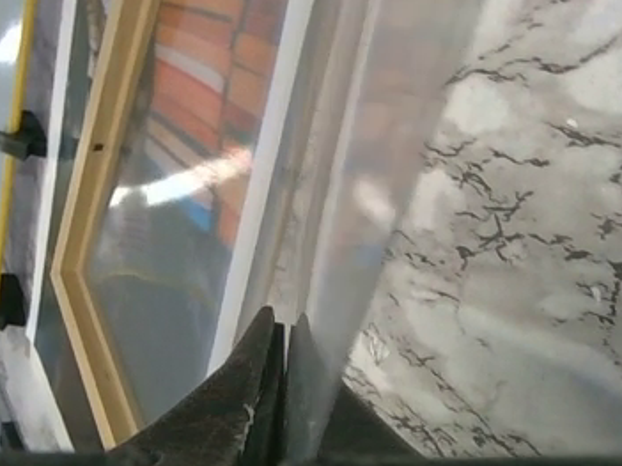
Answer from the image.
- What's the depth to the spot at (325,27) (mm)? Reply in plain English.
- Approximately 218 mm.
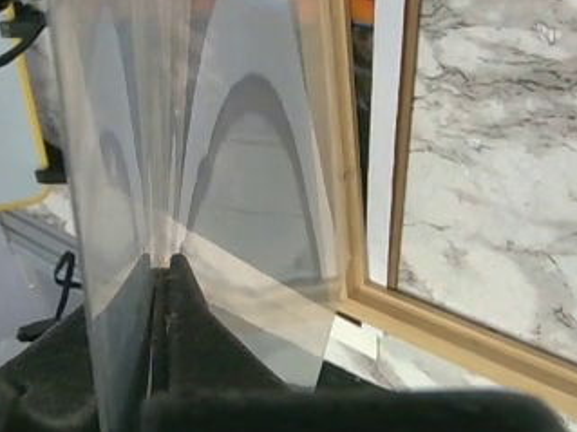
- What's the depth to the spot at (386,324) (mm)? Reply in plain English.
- Approximately 460 mm.
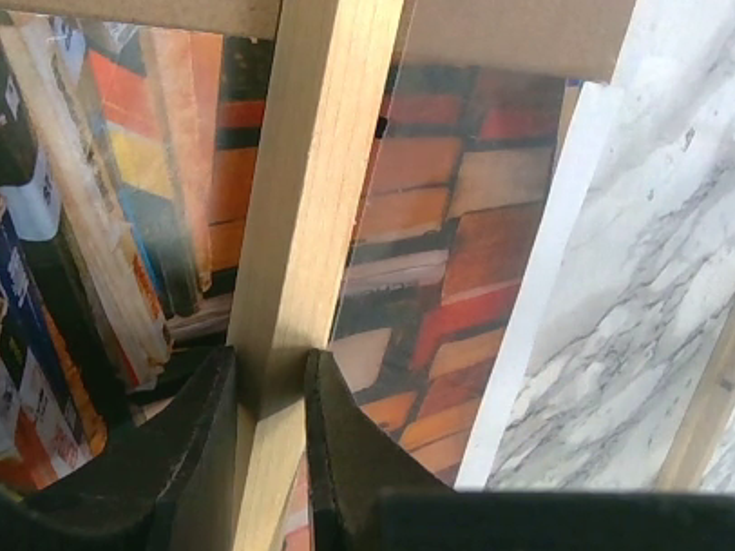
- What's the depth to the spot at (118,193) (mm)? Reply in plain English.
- Approximately 120 mm.
